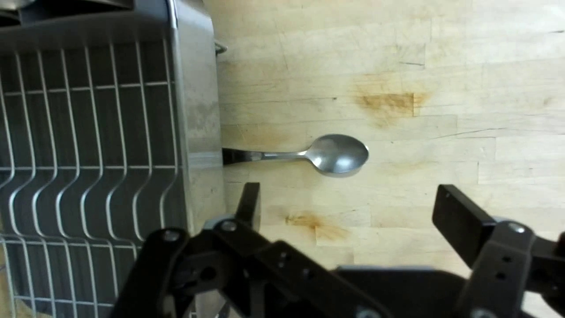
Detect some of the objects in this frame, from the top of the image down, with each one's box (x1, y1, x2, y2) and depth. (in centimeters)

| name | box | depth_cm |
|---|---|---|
| metal dish rack | [0, 0, 226, 317] | 34.7 |
| silver metal spoon | [222, 134, 369, 174] | 34.9 |

